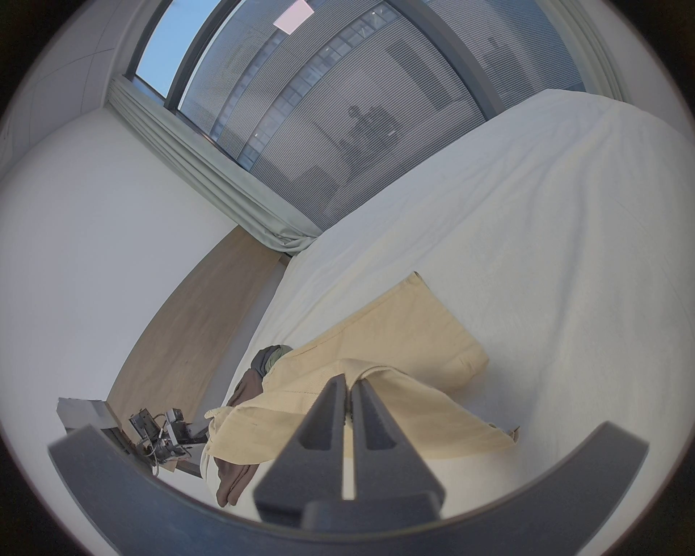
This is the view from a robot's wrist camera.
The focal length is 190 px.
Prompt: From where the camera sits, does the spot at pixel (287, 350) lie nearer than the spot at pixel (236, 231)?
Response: yes

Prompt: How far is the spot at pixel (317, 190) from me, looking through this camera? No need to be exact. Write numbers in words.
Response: one thousand one hundred seventy-one millimetres

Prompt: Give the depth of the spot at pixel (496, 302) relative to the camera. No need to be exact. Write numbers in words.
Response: two hundred eighteen millimetres

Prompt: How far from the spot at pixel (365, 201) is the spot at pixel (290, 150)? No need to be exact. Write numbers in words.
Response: five hundred eighty-three millimetres

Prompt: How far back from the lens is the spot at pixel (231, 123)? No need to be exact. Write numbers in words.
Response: eight hundred eighty-one millimetres

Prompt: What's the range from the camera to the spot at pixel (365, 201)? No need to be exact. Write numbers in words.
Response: one thousand one hundred seventy-six millimetres

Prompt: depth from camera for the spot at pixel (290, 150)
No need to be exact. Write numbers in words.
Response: one thousand six millimetres

